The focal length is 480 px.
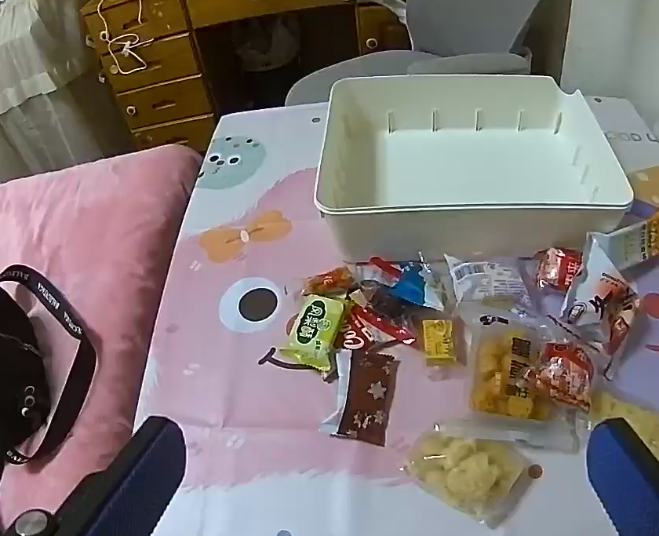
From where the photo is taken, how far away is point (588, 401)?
0.323m

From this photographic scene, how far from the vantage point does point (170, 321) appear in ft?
1.646

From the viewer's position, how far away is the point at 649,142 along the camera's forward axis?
0.575m

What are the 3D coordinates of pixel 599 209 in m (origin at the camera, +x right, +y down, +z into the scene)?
(0.252, -0.057, 0.403)

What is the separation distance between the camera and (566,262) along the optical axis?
0.433 meters

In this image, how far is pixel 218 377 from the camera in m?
0.451

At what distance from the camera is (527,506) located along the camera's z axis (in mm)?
329

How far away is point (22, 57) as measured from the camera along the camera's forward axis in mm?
1196

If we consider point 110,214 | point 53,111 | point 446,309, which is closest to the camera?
point 446,309

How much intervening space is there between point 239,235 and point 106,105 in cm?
130.0

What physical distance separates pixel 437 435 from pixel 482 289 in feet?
0.446

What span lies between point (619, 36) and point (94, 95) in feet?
5.056

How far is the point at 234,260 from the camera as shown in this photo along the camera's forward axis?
1.770 feet

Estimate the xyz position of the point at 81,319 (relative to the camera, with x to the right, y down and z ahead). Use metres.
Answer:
(-0.394, 0.076, 0.689)

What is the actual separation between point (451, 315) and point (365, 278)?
98mm

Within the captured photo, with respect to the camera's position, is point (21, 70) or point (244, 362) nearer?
point (244, 362)

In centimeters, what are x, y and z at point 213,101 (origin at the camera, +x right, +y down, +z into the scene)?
(-39.2, -55.0, 151.3)

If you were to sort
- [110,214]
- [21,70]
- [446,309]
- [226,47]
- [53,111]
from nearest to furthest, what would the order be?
1. [446,309]
2. [110,214]
3. [21,70]
4. [53,111]
5. [226,47]

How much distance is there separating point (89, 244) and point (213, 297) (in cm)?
41.3

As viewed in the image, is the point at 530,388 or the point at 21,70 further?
the point at 21,70

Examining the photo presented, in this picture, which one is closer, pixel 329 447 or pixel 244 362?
pixel 329 447

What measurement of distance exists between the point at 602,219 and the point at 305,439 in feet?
1.133

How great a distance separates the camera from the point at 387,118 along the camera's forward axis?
2.048 feet
